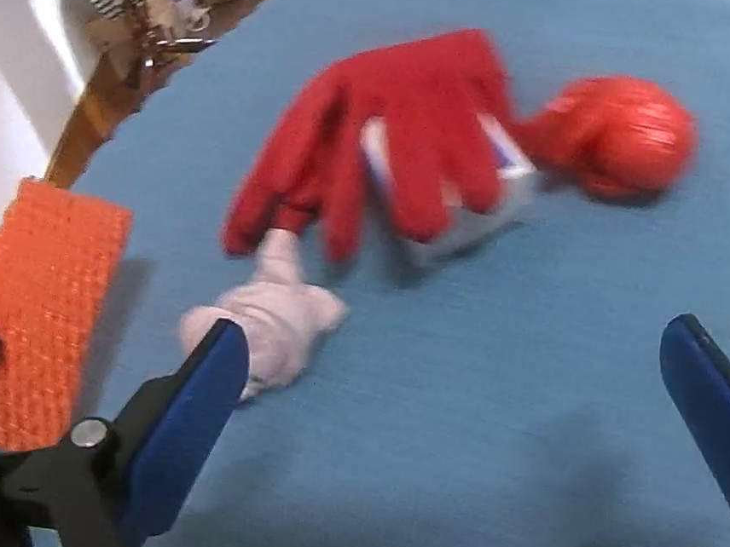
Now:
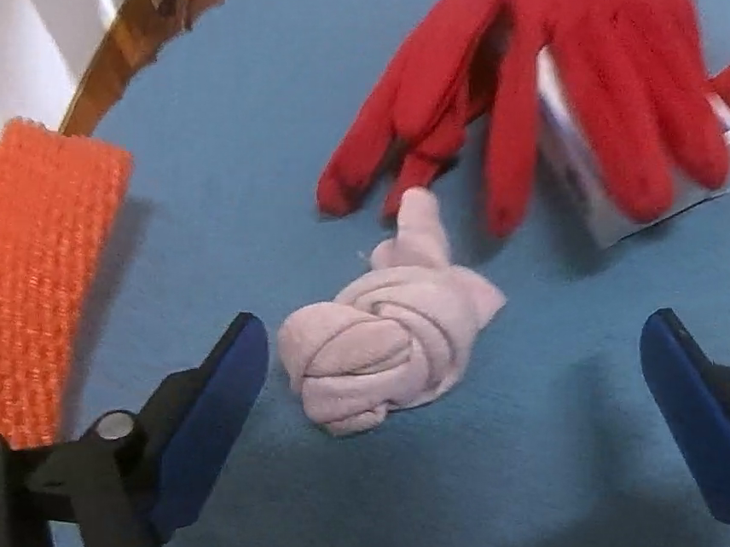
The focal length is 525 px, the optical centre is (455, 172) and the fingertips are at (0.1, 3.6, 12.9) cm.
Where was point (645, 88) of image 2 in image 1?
[436, 141]
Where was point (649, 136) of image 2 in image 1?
[434, 179]
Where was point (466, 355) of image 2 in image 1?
[311, 347]
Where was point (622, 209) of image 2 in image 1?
[411, 236]
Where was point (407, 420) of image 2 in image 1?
[273, 396]
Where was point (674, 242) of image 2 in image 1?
[484, 258]
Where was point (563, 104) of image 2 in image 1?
[381, 159]
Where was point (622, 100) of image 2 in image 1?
[417, 153]
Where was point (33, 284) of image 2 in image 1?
[48, 318]
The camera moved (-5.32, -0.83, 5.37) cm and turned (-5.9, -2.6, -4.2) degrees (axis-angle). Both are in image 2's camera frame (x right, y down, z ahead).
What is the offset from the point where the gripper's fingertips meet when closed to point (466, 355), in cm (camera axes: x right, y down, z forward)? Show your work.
Match in image 1: (311, 347)
Lens distortion: too large to triangulate
Depth by eye: about 13.9 cm
Right of the camera: about 0.3 cm
Down from the camera: about 5.1 cm
From the fingertips = (right, down, depth) - fingertips = (0.3, 5.1, 13.9) - (0.1, 3.6, 12.9) = (0.2, 1.5, 1.0) cm
Between the fingers? maybe
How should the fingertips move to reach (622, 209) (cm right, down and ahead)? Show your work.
Match in image 1: (411, 236)
Lens distortion: small
Corrected for the turn = (411, 236) rotated by (5.9, 2.6, 4.2) degrees = (433, 179)
Disparity in x = 433 - 622 = -189 px
Pixels from centre = 433 - 455 = -22 px
Depth = (focal length * move right - pixels from centre * move ahead) / disparity = (525 * (-5.32) - (-22) * 5.37) / (-189) = (-2793 - (-118.14)) / (-189) = -2674.86 / (-189) = 14.2 cm
Right of the camera: about 4.7 cm
Down from the camera: about 1.0 cm
From the fingertips = (right, down, depth) - fingertips = (4.7, 1.0, 14.2) - (0.1, 3.6, 12.9) = (4.6, -2.6, 1.3) cm
Between the fingers? no
